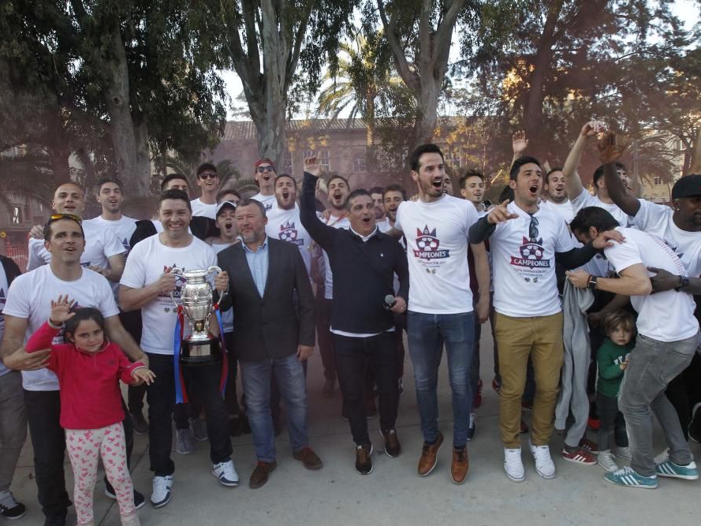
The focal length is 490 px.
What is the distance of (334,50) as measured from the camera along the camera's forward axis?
49.4 ft

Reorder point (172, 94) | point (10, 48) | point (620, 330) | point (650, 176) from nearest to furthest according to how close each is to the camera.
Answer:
point (620, 330)
point (10, 48)
point (172, 94)
point (650, 176)

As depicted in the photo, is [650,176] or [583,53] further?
[650,176]

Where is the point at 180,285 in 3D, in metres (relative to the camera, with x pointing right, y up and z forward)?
(-1.23, -0.16, 3.51)

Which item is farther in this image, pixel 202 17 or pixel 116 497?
pixel 202 17

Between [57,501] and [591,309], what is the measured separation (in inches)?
164

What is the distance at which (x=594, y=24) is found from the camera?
61.5ft

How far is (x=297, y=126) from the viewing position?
34.3 meters

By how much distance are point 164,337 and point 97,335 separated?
583mm

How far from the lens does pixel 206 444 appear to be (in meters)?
4.29

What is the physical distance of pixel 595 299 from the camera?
404 centimetres

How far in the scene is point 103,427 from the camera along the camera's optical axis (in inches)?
117

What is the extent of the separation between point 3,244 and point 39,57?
941 centimetres

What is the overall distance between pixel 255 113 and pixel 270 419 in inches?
416

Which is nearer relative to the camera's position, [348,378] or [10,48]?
[348,378]

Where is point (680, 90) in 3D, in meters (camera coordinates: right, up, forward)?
(12.63, 6.60, 18.47)

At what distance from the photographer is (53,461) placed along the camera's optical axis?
3050mm

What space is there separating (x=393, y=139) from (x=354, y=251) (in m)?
14.2

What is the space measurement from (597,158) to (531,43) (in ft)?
17.6

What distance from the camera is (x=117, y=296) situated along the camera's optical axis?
420 centimetres

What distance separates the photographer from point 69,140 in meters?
15.7

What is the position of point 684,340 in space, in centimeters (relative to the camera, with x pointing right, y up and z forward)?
(220, -51, 319)

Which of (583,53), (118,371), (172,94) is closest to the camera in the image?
(118,371)
